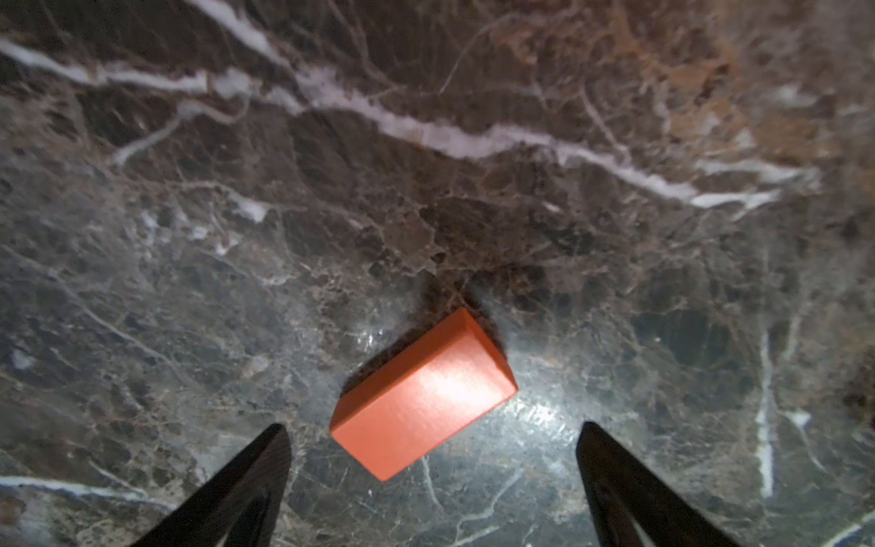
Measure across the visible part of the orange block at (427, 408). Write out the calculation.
Actual span ≈ 3.2 cm
Edges: (391, 360), (449, 437)
Apparent span = sqrt((449 - 391)^2 + (437 - 360)^2) = 96 px
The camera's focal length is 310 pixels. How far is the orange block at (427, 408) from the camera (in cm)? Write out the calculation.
Depth = focal length * actual span / apparent span = 310 * 3.2 / 96 = 10.3 cm
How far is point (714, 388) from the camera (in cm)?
12.0
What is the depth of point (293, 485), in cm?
13.3
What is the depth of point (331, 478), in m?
0.132
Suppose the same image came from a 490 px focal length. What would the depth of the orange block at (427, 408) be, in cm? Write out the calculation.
Depth = focal length * actual span / apparent span = 490 * 3.2 / 96 = 16.3 cm
